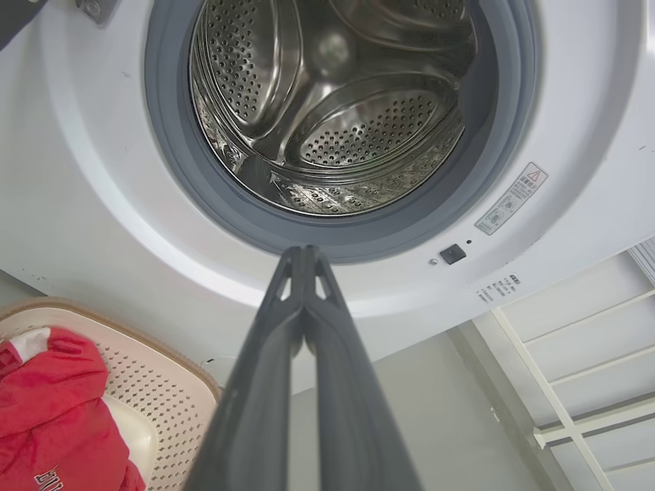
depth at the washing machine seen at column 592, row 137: 11.7 inches
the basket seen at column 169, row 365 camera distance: 16.9 inches
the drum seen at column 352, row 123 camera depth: 27.5 inches
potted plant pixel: not found
